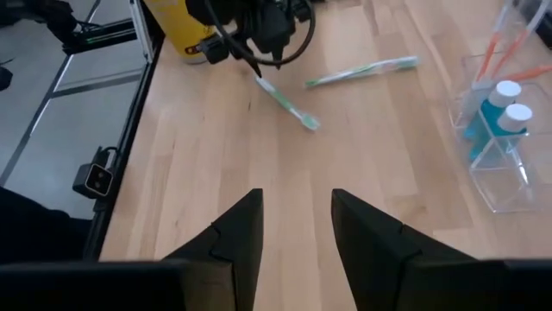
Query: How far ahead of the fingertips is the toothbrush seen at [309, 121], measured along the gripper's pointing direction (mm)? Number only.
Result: 344
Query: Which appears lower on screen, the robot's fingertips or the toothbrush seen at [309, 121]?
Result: the robot's fingertips
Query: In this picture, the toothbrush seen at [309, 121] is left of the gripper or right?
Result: right
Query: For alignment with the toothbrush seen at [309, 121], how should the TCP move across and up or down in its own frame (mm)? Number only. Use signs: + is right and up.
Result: [44, -54]
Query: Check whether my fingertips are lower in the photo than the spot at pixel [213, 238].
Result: no
